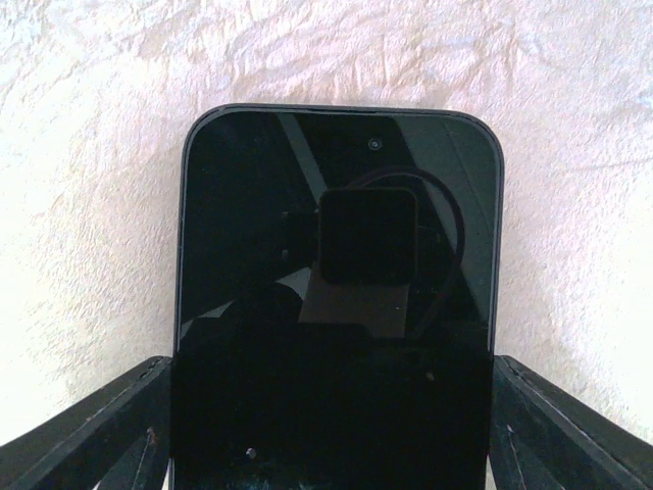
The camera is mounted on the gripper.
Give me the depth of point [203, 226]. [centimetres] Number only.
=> 8.8
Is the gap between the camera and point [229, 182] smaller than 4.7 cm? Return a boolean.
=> false
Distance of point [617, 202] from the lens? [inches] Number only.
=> 3.8
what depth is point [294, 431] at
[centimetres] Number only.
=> 8.7
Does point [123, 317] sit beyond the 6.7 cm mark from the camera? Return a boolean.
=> true
